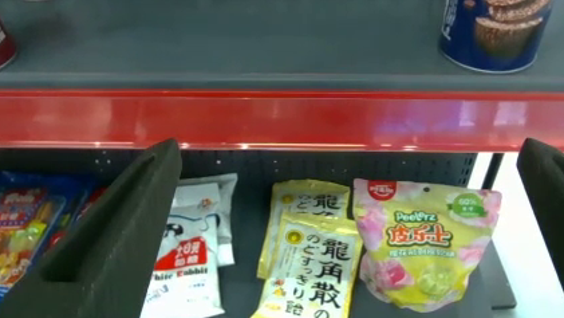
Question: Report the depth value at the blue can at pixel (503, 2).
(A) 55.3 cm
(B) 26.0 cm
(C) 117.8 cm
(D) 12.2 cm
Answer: (B) 26.0 cm

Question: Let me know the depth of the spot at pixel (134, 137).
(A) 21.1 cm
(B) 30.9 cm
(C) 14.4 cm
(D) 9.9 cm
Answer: (B) 30.9 cm

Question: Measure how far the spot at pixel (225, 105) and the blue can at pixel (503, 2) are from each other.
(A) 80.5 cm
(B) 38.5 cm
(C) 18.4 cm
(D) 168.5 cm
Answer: (C) 18.4 cm

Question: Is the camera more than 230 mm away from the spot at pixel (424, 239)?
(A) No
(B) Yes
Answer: (B) Yes

